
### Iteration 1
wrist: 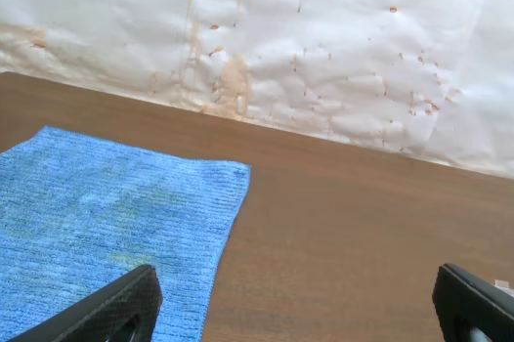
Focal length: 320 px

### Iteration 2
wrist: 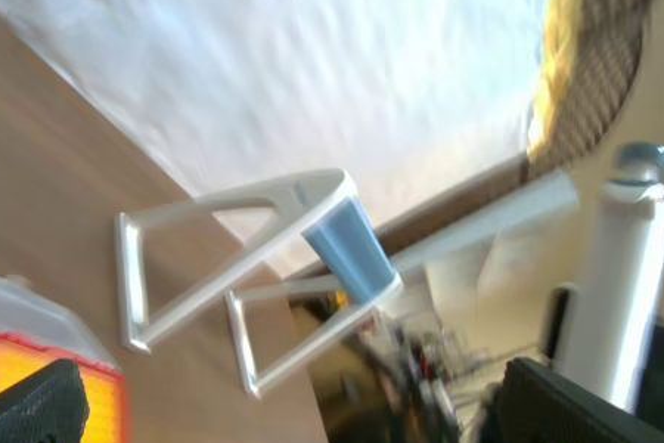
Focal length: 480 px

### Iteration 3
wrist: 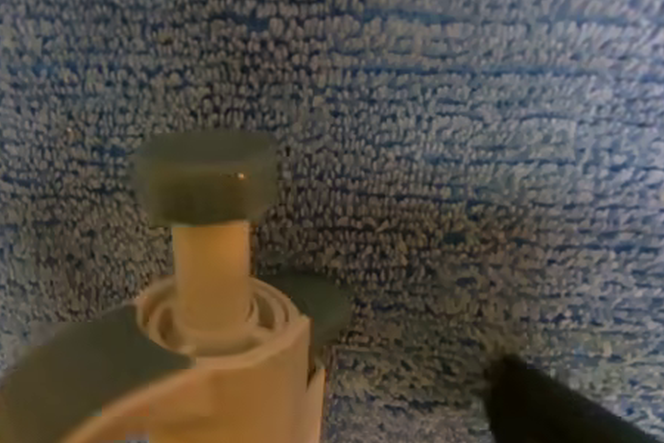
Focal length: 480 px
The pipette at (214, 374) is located 3.6 cm from the end effector's fingertips.
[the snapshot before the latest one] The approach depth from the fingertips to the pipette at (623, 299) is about 14.2 cm.
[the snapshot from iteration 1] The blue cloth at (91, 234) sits 28.6 cm from the gripper's fingertips.
